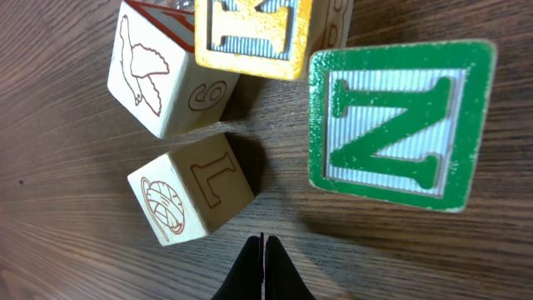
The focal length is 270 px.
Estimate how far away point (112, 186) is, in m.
0.17
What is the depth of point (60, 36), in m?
0.15
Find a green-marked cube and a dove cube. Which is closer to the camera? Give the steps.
Green-marked cube: pixel (398, 104), depth: about 4.8 cm
Dove cube: pixel (172, 92), depth: about 7.6 cm
Compare the depths: 4.8 < 7.6
Answer: green-marked cube
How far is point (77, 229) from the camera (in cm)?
21.6
